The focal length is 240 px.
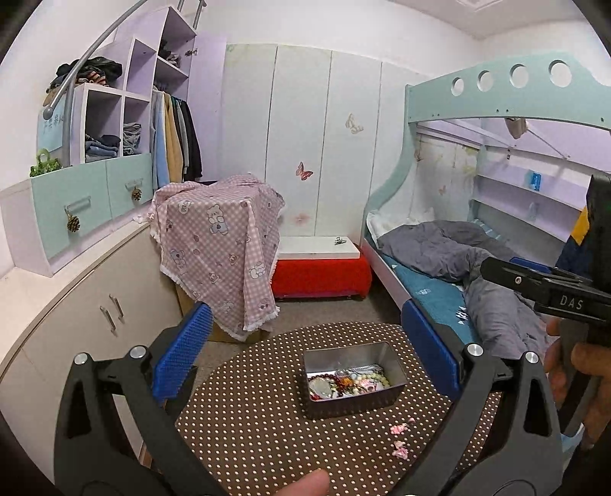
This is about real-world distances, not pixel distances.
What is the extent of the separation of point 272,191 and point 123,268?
1.00 m

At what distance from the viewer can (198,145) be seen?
1348 mm

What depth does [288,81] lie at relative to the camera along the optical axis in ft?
4.58

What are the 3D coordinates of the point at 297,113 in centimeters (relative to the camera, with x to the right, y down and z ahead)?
(-6.5, -86.0, 149.1)

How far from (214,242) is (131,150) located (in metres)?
0.61

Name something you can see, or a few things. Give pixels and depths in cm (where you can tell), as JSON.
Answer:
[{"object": "small metal tin", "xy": [353, 357], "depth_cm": 34.8}, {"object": "red bench", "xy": [321, 275], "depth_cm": 155.7}, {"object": "low cabinet", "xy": [96, 305]}, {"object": "grey duvet", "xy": [458, 252], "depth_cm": 110.1}]

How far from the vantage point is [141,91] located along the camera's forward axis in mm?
792

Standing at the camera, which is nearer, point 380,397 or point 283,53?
point 380,397

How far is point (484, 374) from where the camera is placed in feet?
0.16

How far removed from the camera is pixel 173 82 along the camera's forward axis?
1183mm

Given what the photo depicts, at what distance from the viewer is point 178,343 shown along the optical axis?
7.4 cm

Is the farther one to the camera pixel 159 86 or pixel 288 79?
pixel 288 79

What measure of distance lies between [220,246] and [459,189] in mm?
2015

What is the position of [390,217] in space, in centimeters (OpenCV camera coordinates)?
(65.3, -14.6, 177.6)

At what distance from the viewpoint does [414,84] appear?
4.802 feet

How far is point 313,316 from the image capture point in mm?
1511

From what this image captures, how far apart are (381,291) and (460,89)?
1581 millimetres

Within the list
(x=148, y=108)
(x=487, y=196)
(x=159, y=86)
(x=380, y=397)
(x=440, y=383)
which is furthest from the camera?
(x=487, y=196)
